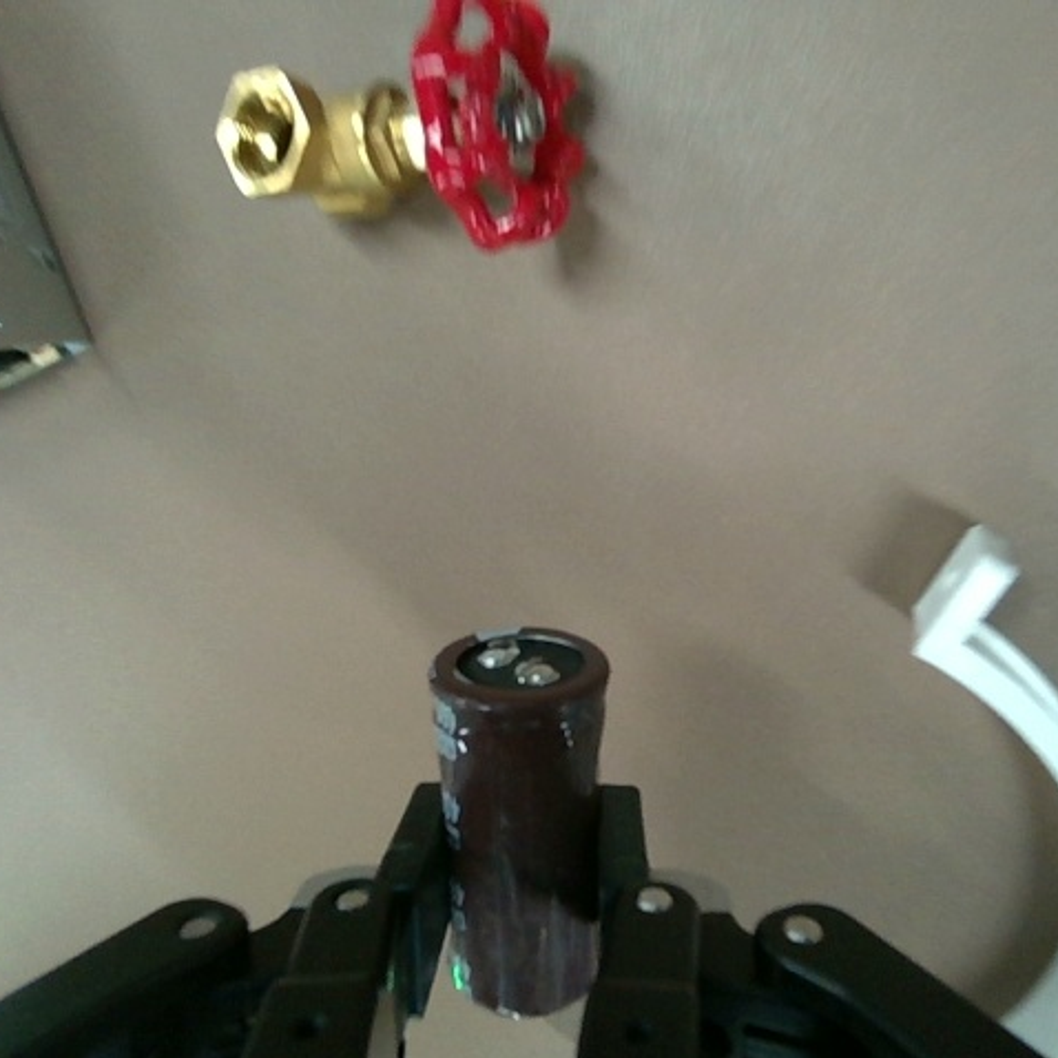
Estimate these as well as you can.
- Tell me whether the dark brown capacitor needs to go down or up in the image to reach the red-handled brass valve.
= up
- Check this for me: is the dark brown capacitor narrower than 6 cm? Write 1 for yes and 0 for no.
= 1
